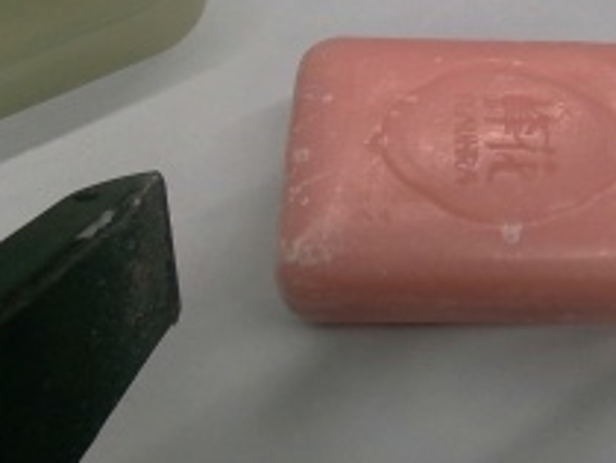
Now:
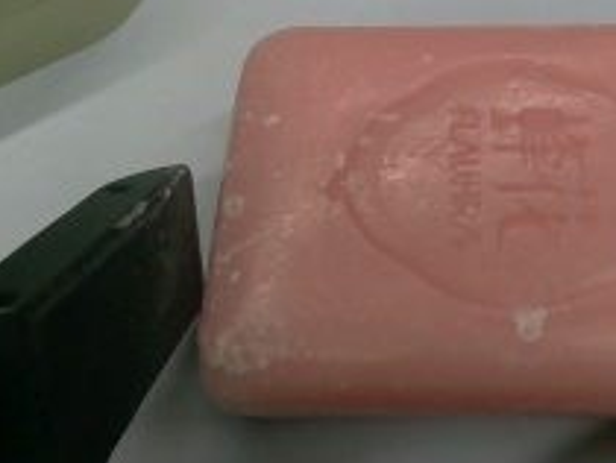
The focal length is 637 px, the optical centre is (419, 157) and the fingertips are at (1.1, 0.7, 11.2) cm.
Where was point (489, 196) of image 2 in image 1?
[483, 151]
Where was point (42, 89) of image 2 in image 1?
[118, 87]
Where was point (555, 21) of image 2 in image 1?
[527, 43]
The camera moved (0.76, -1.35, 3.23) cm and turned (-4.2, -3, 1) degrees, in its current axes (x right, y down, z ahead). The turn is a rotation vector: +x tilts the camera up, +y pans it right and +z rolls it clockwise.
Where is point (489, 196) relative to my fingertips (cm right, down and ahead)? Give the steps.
Same point in image 1: (483, 151)
Lens distortion: small
Without the rotation = (483, 151) rotated by (4.2, 3, -1) degrees = (517, 103)
Disparity in y = 103 - 196 = -93 px
Pixels from centre = 103 - 157 = -54 px
Depth = (focal length * move down - pixels from centre * move ahead) / disparity = (637 * (-1.35) - (-54) * 3.23) / (-93) = (-859.95 - (-174.42)) / (-93) = -685.53 / (-93) = 7.4 cm
Right of the camera = (x - centre x) * depth / focal length = (489 - 419) * 7.4 / 637 = 0.8 cm
Down from the camera = (y - centre y) * depth / focal length = (196 - 157) * 7.4 / 637 = 0.5 cm
From the fingertips = (right, down, depth) - fingertips = (0.8, 0.5, 7.4) - (1.1, 0.7, 11.2) = (-0.3, -0.2, -3.8) cm
Between the fingers? maybe
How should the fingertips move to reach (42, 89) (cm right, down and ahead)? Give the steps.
Same point in image 1: (118, 87)
Lens distortion: small
Without the rotation = (118, 87) rotated by (4.2, 3, -1) degrees = (153, 46)
Disparity in x = 153 - 42 = 111 px
Pixels from centre = 153 - 419 = -266 px
Depth = (focal length * move right - pixels from centre * move ahead) / disparity = (637 * 0.76 - (-266) * 3.23) / 111 = (484.12 - (-859.18)) / 111 = 1343.3 / 111 = 12.1 cm
Right of the camera = (x - centre x) * depth / focal length = (42 - 419) * 12.1 / 637 = -7.2 cm
Down from the camera = (y - centre y) * depth / focal length = (89 - 157) * 12.1 / 637 = -1.3 cm
From the fingertips = (right, down, depth) - fingertips = (-7.2, -1.3, 12.1) - (1.1, 0.7, 11.2) = (-8.3, -2.0, 0.9) cm
Between the fingers? no
